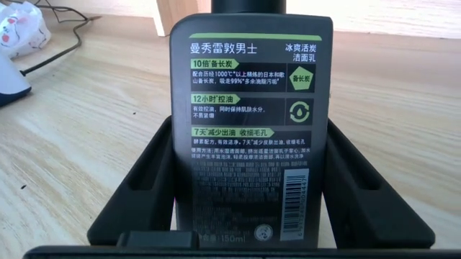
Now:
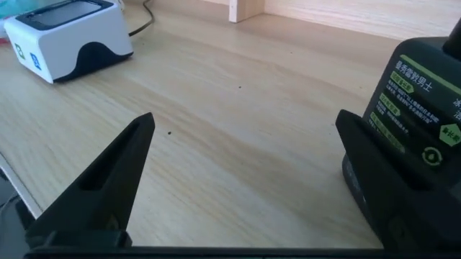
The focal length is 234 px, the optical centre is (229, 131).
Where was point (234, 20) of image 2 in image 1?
[162, 34]
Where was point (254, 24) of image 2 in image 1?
hidden
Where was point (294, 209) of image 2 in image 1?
out of view
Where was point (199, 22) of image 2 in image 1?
[126, 41]
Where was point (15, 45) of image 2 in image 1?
out of view
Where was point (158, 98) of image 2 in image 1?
[33, 142]
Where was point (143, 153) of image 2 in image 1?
on the gripper
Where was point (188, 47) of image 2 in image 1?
[99, 72]
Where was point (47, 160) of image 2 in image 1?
out of view
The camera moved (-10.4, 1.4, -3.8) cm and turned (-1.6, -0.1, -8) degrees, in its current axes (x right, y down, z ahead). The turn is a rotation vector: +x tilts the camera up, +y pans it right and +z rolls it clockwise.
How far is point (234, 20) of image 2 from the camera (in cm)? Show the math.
Match in image 1: (162, 34)
Lens distortion: small
Without the rotation = (162, 34) rotated by (1.6, 0.1, 8) degrees = (176, 18)
Parallax in x = 176 − 234 = -58 px
Pixels from centre = 176 − 229 = -53 px
Depth = (focal length × move right − pixels from centre × move ahead) ÷ parallax = (234 × (-10.4) − (-53) × (-3.8)) ÷ (-58) = (-2433.6 − 201.4) ÷ (-58) = -2635 ÷ (-58) = 45.4 cm
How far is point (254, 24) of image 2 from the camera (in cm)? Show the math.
Match in image 1: hidden, so can't triangulate
Depth ≈ 45.6 cm
